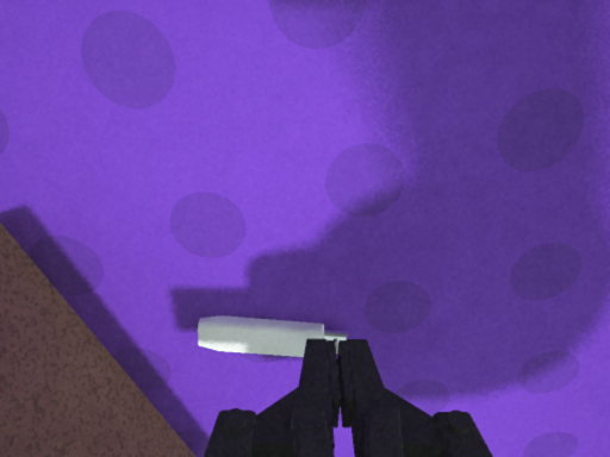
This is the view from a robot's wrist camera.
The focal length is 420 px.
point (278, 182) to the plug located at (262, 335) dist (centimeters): 5
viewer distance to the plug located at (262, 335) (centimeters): 12
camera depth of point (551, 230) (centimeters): 11
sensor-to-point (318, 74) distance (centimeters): 9
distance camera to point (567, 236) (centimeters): 11
